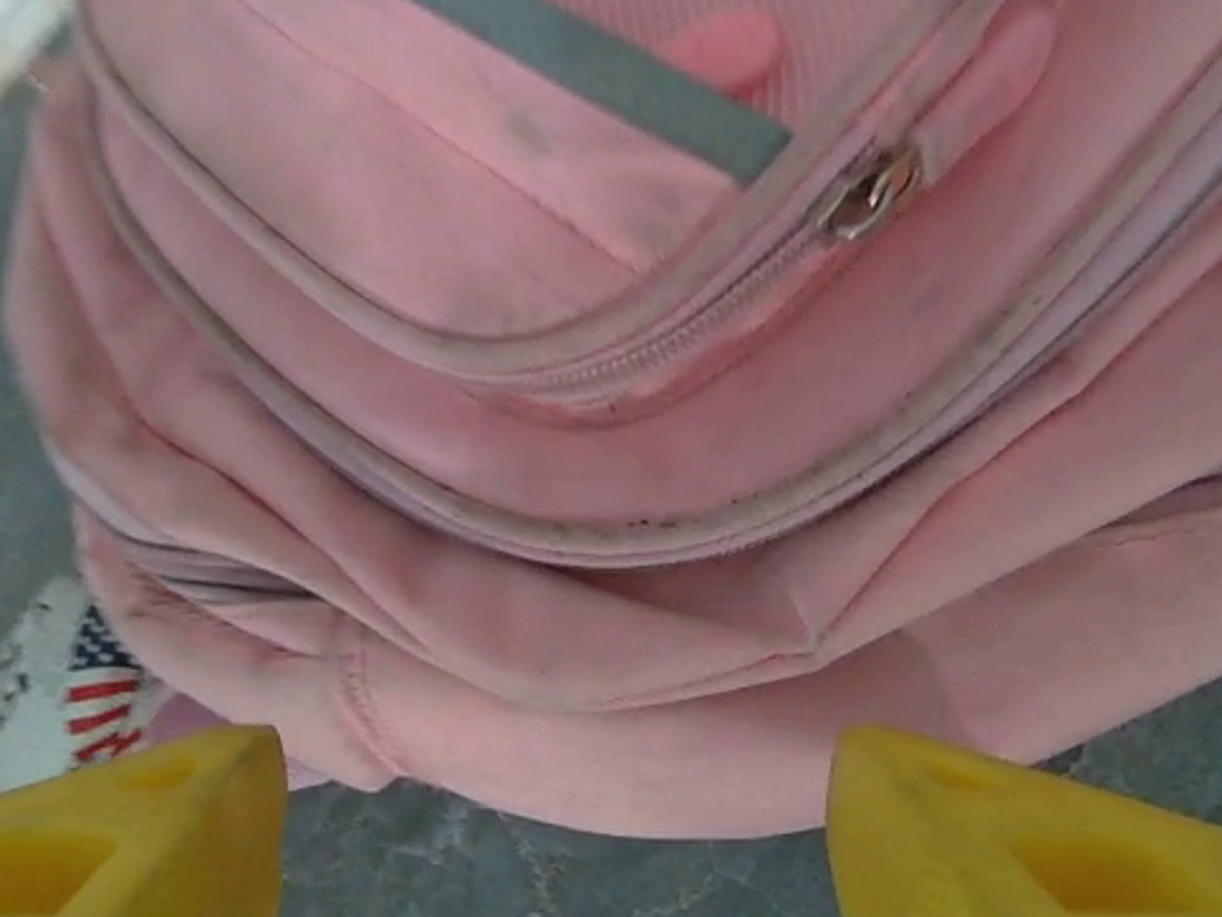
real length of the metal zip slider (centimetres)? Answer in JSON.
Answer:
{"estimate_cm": 1.7}
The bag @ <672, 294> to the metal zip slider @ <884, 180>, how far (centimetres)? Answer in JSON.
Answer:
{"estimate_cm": 3.3}
